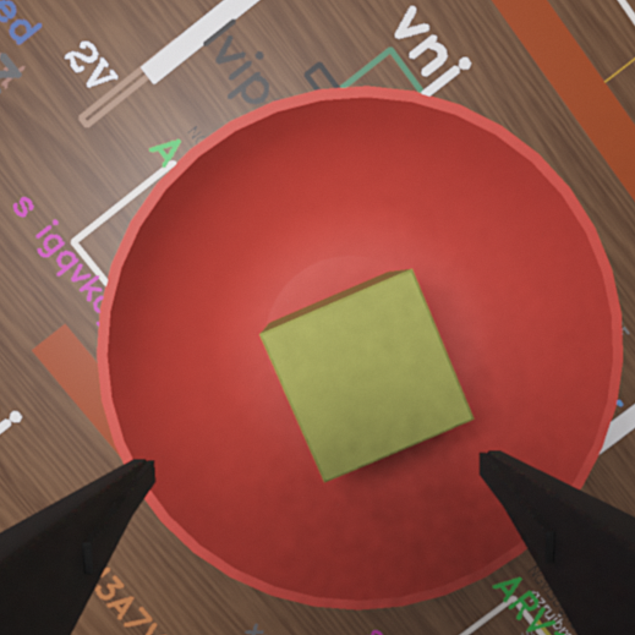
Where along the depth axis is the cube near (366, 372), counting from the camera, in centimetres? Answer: 16.5
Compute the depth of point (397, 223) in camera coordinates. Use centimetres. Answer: 20.7
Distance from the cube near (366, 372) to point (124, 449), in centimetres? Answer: 7.6
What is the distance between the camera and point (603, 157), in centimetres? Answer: 21.6
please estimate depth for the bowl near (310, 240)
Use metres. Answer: 0.210
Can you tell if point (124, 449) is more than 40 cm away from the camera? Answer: nope
